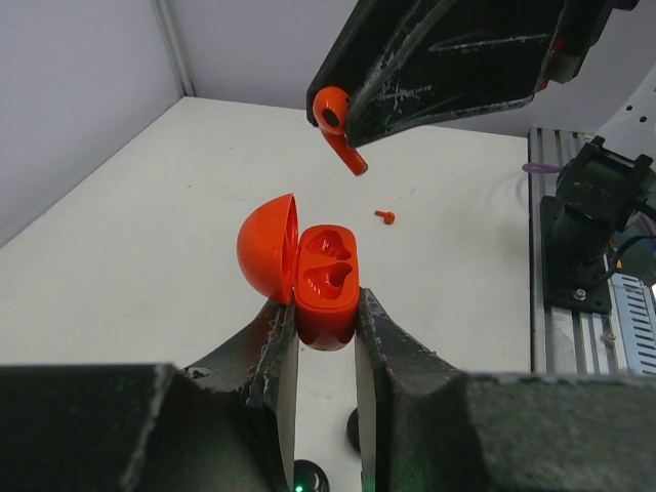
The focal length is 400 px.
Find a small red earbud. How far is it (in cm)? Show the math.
Location: (331, 101)
Edge pixels: (326, 87), (347, 166)
Span in the image = sqrt((347 - 326)^2 + (166 - 87)^2) = 82 px
Actual span: about 2.8 cm
Distance = focal length * actual span / span in the image = 400 * 2.8 / 82 = 13.7 cm
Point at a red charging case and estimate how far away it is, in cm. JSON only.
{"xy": [315, 267], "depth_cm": 13.3}
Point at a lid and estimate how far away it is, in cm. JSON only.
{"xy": [268, 240], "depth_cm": 12.1}
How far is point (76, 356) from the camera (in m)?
0.439
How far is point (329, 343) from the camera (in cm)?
12.7
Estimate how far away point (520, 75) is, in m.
0.144
